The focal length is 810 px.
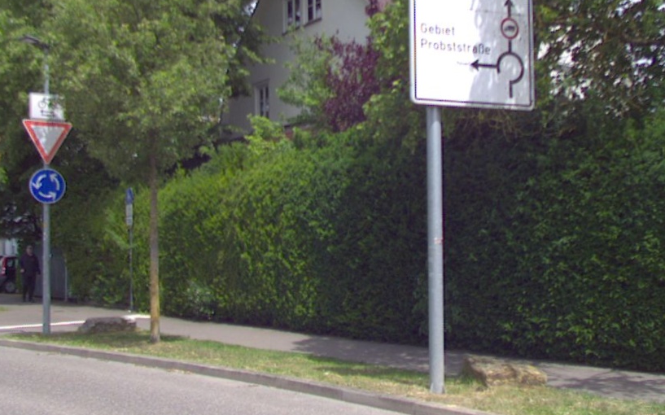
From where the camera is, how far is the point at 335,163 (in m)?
15.3

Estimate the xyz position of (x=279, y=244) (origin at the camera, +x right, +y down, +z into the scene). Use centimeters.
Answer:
(-107, 73, 1627)

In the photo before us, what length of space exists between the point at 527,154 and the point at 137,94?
237 inches

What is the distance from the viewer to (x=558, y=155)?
11860 mm

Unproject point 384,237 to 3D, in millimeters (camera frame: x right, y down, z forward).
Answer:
(873, 491, 13854)

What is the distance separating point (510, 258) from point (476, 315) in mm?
1076

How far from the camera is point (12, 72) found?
2242 centimetres

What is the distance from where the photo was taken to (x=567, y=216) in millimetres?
11457

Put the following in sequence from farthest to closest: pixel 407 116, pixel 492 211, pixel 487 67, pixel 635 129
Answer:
pixel 492 211 → pixel 635 129 → pixel 407 116 → pixel 487 67

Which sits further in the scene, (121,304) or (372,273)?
(121,304)

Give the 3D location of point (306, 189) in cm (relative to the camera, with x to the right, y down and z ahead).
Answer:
(-52, -33, 1559)

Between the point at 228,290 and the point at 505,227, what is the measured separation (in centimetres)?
746

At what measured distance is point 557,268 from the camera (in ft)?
37.7

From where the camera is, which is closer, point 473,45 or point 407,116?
point 473,45

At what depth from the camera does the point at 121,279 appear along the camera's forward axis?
71.0 feet

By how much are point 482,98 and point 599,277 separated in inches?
141

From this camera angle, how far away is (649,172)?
1058cm

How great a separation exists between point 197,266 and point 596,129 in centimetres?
1019

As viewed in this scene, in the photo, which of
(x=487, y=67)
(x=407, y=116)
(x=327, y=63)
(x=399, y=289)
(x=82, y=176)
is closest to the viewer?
(x=487, y=67)

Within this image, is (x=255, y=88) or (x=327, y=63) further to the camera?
(x=255, y=88)

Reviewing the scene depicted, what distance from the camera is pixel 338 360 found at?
11802 millimetres

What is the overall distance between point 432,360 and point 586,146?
3.70 meters

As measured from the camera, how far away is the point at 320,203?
15231mm
